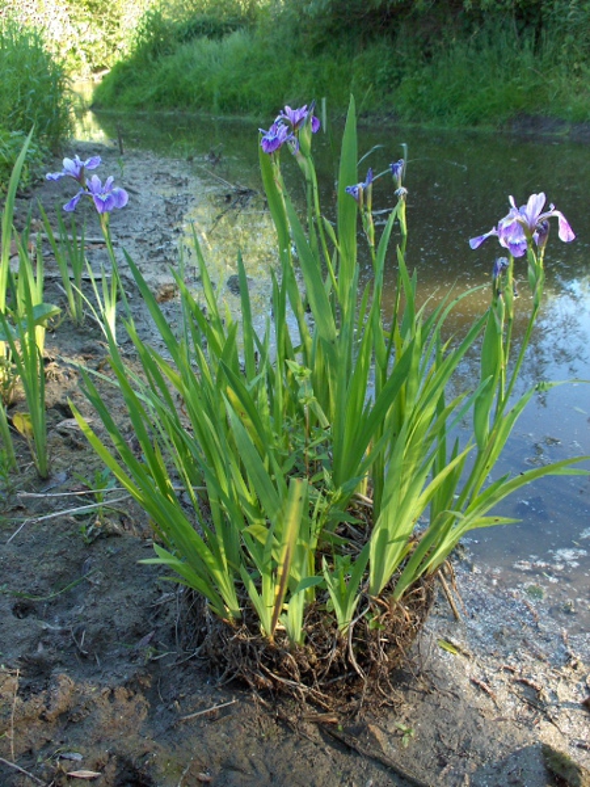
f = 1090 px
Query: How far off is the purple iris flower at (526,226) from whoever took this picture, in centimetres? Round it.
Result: approximately 137 cm
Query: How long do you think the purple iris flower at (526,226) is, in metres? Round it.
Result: approximately 0.12 m
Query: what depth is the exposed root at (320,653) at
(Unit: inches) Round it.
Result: approximately 55 in
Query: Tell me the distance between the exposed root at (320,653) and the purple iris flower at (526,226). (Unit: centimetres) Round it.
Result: approximately 60 cm
